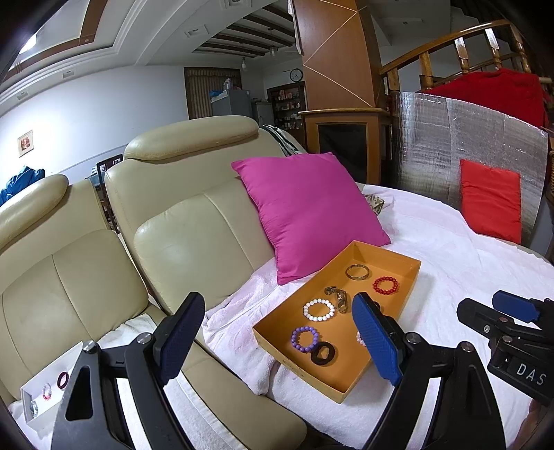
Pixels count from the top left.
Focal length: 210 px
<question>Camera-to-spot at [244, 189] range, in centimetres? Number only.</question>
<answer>61</answer>
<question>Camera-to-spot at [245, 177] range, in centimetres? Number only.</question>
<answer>58</answer>
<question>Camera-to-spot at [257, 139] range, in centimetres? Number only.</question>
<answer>83</answer>
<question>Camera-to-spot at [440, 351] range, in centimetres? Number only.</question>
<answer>6</answer>
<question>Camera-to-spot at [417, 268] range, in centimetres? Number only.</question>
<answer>43</answer>
